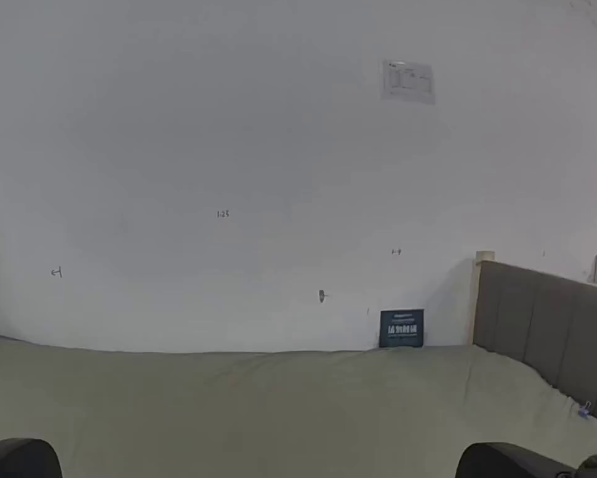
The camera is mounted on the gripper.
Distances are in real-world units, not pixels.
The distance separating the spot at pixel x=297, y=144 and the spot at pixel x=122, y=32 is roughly 79.2 cm.
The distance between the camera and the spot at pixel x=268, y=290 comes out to 119.8 cm.
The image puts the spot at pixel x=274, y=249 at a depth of 119.5 cm.
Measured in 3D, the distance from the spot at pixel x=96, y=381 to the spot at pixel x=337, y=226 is 90.8 cm.
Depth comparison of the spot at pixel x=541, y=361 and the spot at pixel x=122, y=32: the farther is the spot at pixel x=122, y=32.
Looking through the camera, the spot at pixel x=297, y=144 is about 118.9 cm away.
